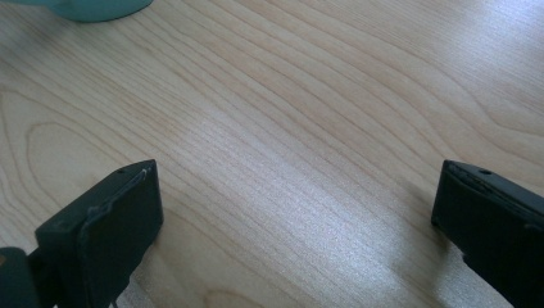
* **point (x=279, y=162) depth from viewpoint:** 10.7 cm
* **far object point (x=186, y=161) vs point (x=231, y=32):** point (x=231, y=32)
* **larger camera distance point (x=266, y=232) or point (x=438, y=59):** point (x=438, y=59)
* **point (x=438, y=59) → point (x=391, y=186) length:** 7.1 cm
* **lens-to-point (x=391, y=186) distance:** 10.2 cm
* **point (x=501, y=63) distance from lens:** 12.9 cm
